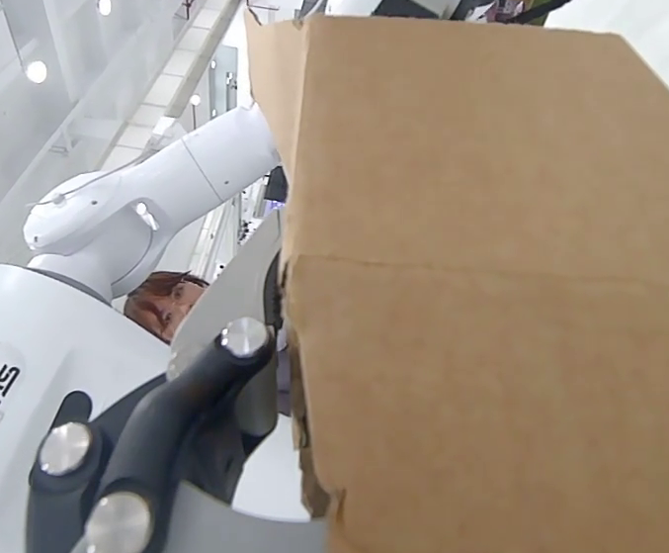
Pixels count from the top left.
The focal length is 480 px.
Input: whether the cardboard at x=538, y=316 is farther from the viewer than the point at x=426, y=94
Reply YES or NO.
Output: NO
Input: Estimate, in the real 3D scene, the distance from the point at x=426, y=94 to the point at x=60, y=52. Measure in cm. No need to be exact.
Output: Roughly 619 centimetres.
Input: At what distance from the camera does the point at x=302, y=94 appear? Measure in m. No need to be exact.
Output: The depth is 0.09 metres.
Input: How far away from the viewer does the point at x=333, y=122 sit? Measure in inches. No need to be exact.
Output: Somewhere near 3 inches.
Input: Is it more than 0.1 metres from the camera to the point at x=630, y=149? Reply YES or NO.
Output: NO
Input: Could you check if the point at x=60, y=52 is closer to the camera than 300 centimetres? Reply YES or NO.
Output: NO
